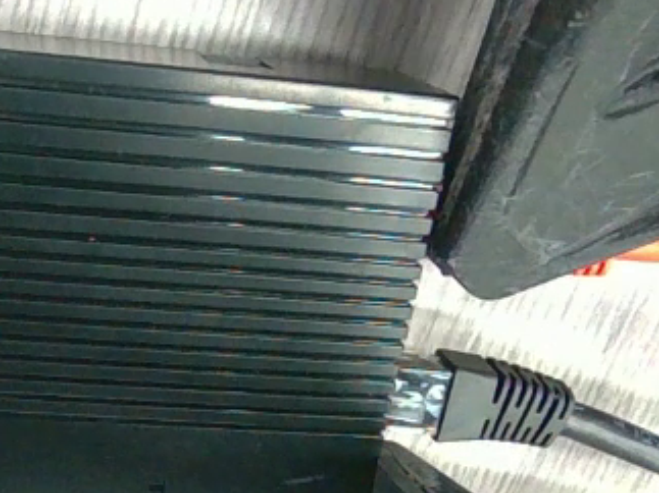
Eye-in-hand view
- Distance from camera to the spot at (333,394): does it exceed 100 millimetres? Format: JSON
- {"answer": true}
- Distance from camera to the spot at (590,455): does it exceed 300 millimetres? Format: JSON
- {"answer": false}
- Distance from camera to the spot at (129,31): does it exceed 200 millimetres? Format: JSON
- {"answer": false}
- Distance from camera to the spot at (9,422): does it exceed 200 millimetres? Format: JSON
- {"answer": false}
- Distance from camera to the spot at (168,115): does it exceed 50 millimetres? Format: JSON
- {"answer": true}
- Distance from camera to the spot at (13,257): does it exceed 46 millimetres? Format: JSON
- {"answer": true}
